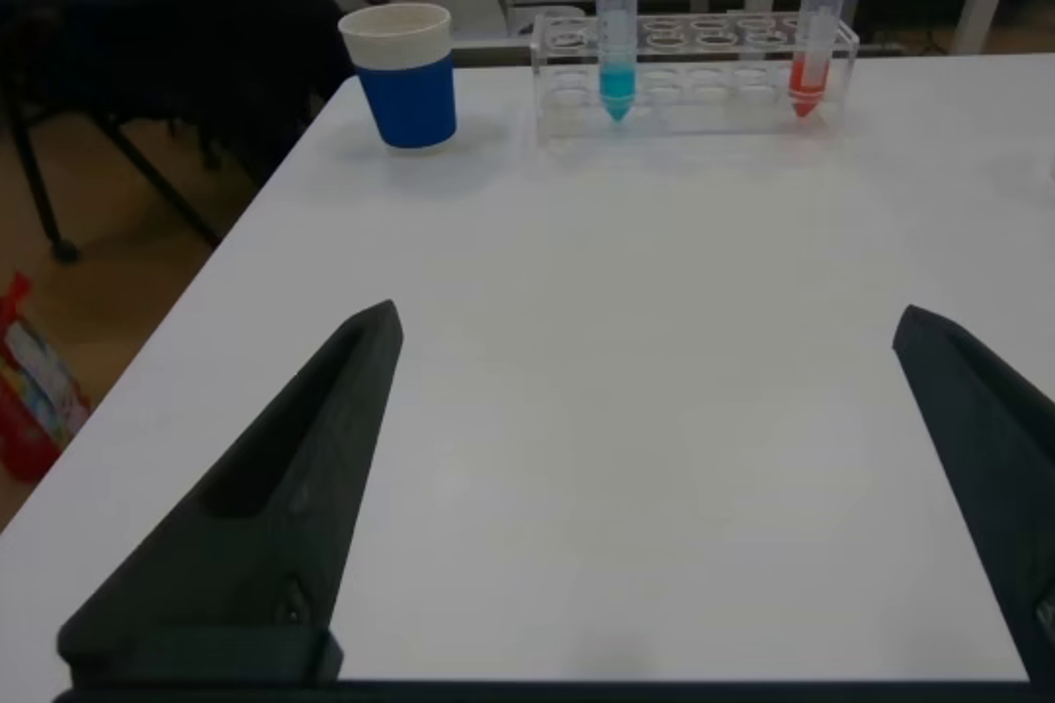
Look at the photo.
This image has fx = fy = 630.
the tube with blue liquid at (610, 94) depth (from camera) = 0.477 m
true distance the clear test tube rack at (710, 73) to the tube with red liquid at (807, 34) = 0.087 m
